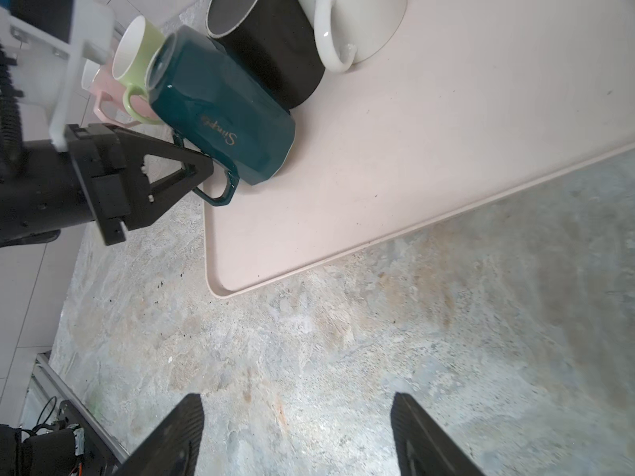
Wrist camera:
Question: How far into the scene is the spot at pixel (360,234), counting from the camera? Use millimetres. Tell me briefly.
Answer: Close to 233 mm.

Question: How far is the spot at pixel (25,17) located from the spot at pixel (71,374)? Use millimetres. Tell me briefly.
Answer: It comes to 552 mm.

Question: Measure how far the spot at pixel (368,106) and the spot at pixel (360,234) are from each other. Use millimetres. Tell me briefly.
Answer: Estimated: 116 mm.

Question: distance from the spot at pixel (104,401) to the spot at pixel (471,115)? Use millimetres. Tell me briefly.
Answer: Around 570 mm.

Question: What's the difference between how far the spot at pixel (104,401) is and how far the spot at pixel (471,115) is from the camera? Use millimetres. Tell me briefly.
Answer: My estimate is 154 mm.

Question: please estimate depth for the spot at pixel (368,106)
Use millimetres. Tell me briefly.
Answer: About 262 mm from the camera.

